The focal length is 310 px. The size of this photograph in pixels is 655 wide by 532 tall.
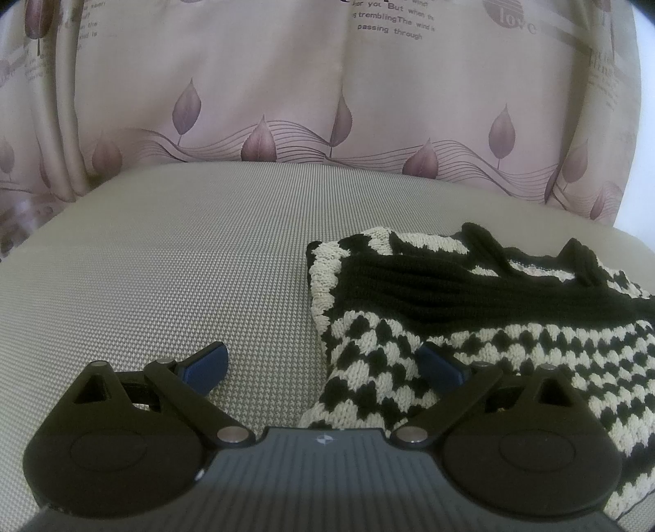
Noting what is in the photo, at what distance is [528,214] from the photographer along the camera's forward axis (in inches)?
15.41

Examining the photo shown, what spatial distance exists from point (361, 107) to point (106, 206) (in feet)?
1.178

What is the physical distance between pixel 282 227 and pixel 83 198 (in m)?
0.307

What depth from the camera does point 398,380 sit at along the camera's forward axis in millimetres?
126

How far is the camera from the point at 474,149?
1.373 feet

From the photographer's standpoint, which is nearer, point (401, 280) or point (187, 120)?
point (401, 280)

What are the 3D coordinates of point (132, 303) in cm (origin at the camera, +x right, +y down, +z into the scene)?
(-12.7, 1.9, 17.7)

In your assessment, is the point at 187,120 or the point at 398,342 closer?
the point at 398,342

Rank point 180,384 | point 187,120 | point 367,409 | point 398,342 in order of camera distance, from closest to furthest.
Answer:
point 180,384, point 367,409, point 398,342, point 187,120

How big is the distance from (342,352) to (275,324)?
0.054m

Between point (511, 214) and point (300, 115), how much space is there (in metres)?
0.341

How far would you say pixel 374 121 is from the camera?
0.387m

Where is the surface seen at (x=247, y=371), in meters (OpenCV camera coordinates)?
(-0.037, 0.049, 0.147)

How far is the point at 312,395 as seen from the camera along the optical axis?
0.139 metres

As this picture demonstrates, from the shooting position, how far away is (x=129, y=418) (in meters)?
0.058

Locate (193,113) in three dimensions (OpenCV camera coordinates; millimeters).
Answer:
(-200, -254, 400)

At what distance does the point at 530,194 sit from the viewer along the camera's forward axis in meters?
0.451

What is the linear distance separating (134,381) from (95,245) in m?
0.224

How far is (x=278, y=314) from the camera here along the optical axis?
0.184m

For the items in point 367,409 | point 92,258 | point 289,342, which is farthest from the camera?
point 92,258

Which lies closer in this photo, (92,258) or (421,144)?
(92,258)

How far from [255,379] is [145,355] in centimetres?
6.5

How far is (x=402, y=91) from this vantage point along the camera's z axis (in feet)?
1.166
